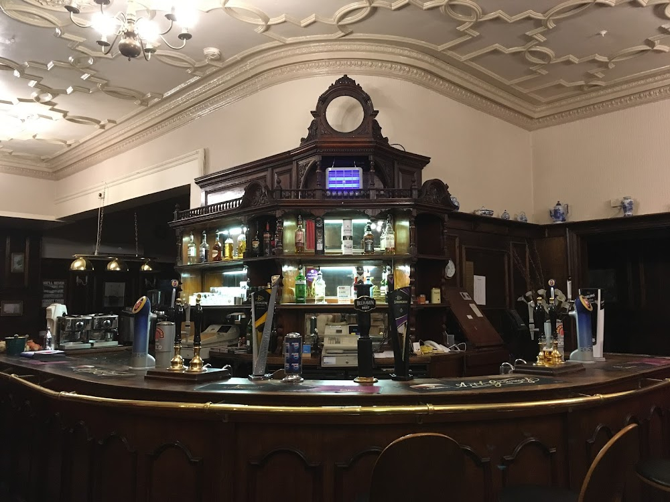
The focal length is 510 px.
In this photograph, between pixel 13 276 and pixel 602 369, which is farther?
pixel 13 276

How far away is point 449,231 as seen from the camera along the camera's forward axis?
6.14 m

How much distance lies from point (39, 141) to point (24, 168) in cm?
156

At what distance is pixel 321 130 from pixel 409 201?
1.18 metres

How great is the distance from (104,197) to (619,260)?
27.9 ft

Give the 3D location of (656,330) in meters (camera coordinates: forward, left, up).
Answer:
(7.27, -4.58, -1.14)

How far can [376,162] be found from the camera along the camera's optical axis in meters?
5.33

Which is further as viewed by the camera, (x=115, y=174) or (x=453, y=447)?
(x=115, y=174)

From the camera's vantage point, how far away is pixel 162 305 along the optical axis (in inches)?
143

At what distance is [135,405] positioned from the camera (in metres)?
2.47

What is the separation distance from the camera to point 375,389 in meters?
2.54

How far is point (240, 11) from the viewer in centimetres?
504

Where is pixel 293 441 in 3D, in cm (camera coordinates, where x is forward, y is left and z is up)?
(237, 19, -88)

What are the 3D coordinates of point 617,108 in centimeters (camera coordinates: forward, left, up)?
(689, -381, 193)

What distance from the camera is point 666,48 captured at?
5.82m

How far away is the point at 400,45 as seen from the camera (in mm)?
5707

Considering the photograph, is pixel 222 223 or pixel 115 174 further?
pixel 115 174

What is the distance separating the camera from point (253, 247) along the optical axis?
18.2ft

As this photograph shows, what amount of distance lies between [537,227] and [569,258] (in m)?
0.60

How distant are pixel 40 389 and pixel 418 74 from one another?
16.3ft

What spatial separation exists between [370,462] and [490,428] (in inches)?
23.4

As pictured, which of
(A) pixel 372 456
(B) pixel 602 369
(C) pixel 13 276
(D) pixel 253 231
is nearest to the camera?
(A) pixel 372 456

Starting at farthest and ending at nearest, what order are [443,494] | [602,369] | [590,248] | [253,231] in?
[590,248]
[253,231]
[602,369]
[443,494]
